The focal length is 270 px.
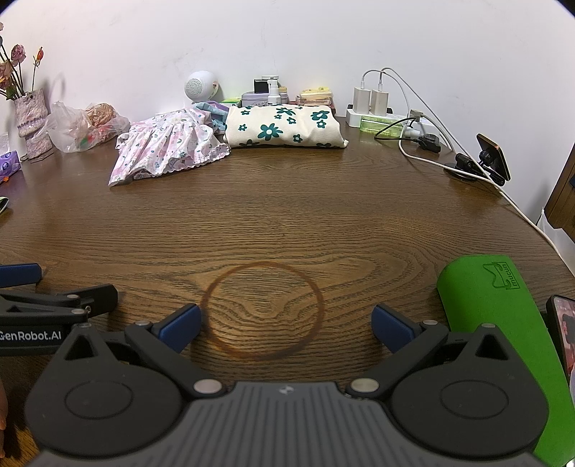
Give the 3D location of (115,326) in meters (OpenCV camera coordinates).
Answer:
(-0.114, 0.055, 0.146)

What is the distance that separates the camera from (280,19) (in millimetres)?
474

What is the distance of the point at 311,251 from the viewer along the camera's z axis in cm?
20.8

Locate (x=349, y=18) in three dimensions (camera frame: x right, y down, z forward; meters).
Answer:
(0.143, -0.532, 0.457)

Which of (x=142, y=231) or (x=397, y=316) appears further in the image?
(x=142, y=231)

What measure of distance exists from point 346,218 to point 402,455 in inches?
8.80

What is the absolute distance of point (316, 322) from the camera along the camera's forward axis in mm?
157

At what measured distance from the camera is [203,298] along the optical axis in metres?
0.170

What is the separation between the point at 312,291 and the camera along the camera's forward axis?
0.176 m

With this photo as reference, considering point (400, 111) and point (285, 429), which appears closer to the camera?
point (285, 429)

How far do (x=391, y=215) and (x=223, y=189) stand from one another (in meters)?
0.180

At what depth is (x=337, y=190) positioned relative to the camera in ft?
0.944

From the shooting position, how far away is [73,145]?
496mm

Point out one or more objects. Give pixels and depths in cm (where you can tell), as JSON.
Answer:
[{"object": "round ring stain", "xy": [262, 308]}, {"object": "stand", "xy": [492, 161], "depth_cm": 32.8}, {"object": "pink floral dress", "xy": [168, 145], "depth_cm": 33.8}]

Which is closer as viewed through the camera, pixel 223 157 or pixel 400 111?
pixel 223 157

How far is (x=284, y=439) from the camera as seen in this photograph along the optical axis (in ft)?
0.123

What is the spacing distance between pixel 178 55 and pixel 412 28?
0.591 metres

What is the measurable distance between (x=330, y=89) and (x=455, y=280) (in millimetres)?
585
